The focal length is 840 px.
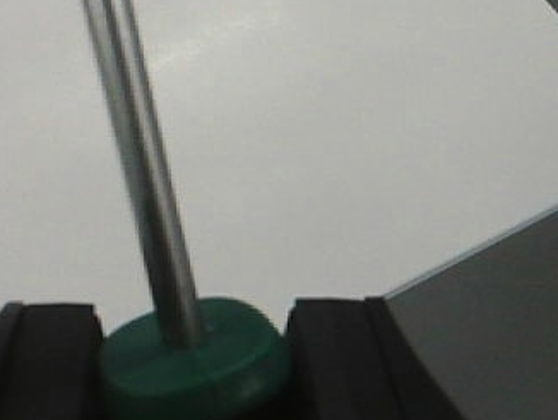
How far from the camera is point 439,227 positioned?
20.98 inches

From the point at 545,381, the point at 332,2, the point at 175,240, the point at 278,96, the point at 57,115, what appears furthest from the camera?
the point at 545,381

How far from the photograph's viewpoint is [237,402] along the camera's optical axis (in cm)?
10.2

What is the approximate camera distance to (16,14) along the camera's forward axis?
1.779ft

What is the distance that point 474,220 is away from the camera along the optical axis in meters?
0.542

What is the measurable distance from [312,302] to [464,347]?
4.003ft

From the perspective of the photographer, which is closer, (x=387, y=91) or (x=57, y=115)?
(x=57, y=115)

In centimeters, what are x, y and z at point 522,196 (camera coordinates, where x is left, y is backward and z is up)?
(-15.4, -56.0, 1.0)

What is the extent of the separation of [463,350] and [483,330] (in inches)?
2.16

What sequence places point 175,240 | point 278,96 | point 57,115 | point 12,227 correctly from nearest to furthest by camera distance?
1. point 175,240
2. point 12,227
3. point 57,115
4. point 278,96

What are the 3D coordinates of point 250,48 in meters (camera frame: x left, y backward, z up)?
(0.019, -0.571, 0.110)

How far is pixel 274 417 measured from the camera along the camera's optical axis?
0.346 ft

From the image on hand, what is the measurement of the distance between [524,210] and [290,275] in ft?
0.540

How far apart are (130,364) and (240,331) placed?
1.5 cm

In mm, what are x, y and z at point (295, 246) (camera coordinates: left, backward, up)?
(-10, -504, -21)

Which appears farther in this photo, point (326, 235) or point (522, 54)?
point (522, 54)

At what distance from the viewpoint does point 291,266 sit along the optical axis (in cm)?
49.6

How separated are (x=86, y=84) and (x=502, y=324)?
99.1cm

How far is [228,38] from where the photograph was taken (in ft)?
1.875

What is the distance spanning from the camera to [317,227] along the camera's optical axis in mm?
513

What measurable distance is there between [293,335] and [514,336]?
4.300 ft

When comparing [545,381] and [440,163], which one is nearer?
[440,163]

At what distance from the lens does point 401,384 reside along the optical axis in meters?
0.099
